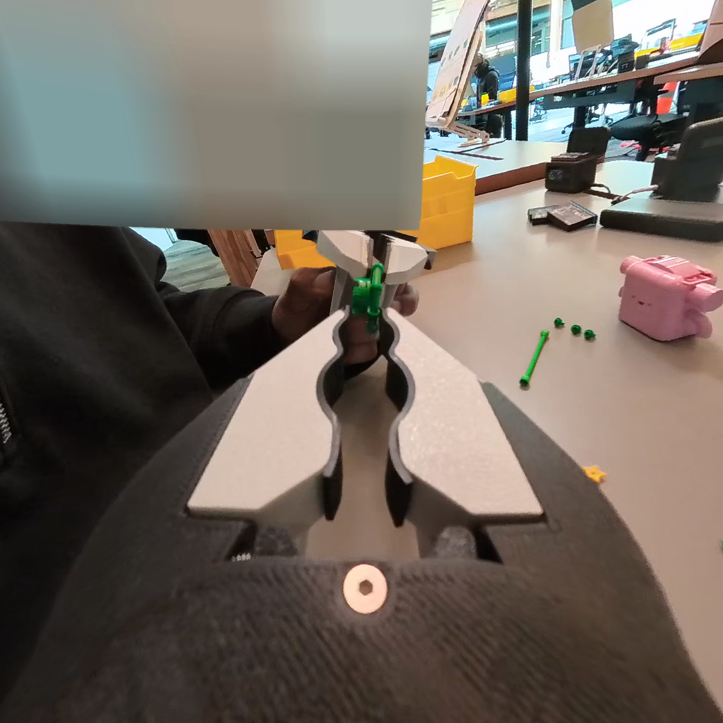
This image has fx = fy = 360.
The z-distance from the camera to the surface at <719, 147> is forty-four centimetres.
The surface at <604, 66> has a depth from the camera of two hundred twenty-two centimetres.
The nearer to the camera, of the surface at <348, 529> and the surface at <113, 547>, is the surface at <113, 547>.
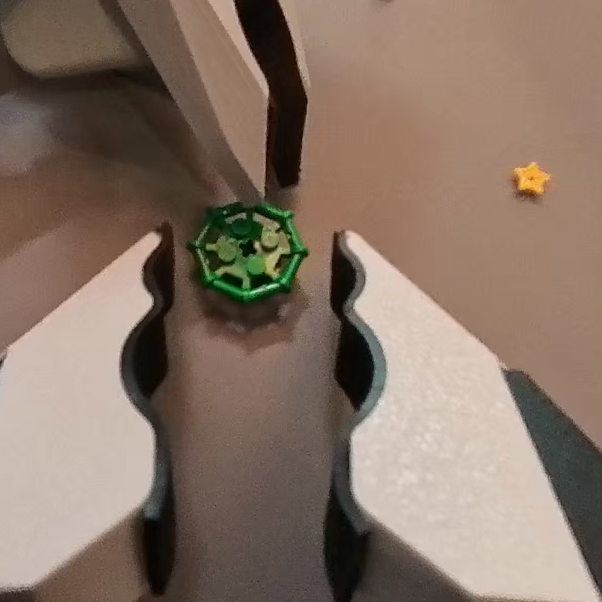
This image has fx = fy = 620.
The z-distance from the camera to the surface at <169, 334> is sixteen centimetres.
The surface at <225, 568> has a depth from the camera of fourteen centimetres.
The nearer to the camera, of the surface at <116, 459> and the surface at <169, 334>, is the surface at <116, 459>.
